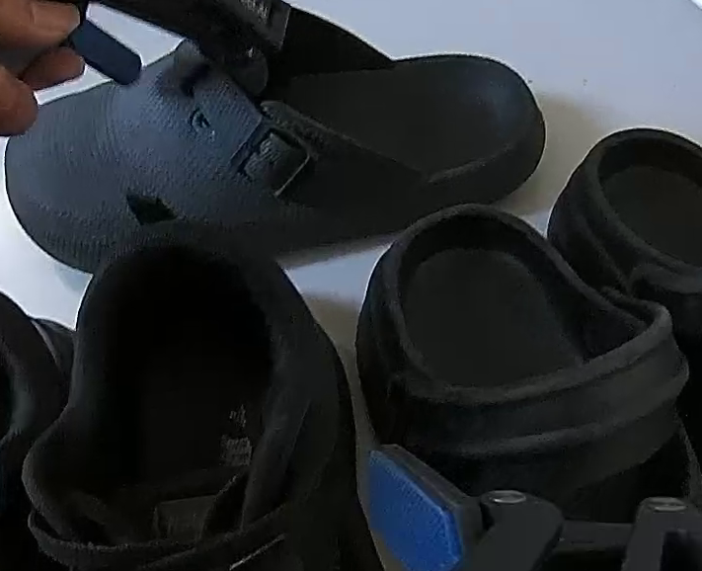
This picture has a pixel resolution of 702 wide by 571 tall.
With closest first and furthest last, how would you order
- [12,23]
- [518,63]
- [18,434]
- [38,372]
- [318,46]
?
1. [12,23]
2. [18,434]
3. [38,372]
4. [318,46]
5. [518,63]

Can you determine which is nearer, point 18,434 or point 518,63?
point 18,434

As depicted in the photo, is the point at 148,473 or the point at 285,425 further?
the point at 148,473

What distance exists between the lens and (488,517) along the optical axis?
97 mm

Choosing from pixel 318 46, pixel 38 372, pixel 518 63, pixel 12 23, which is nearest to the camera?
pixel 12 23

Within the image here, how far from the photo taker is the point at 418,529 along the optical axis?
0.11 m

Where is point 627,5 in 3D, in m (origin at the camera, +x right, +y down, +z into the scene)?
(0.202, -0.190, 0.461)

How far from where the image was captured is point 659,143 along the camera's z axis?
12.42 inches

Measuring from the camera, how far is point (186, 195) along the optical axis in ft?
1.10

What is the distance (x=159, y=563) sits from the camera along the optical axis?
0.602ft

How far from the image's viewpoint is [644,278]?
0.26m

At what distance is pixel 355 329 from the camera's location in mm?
345

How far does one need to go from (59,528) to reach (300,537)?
70 millimetres

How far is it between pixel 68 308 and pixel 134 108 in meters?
0.12

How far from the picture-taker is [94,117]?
360 mm

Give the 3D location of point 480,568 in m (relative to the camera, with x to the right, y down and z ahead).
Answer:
(0.016, 0.032, 0.079)

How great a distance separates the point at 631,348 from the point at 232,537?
12.2 centimetres

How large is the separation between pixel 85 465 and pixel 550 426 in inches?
5.85

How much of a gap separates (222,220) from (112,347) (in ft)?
0.33

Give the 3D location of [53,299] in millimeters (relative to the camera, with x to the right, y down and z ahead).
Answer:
(-163, 8, 380)

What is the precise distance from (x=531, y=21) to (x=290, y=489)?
14.82 inches

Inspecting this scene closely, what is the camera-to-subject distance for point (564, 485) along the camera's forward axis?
0.659 ft

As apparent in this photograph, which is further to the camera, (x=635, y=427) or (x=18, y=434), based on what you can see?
(x=18, y=434)
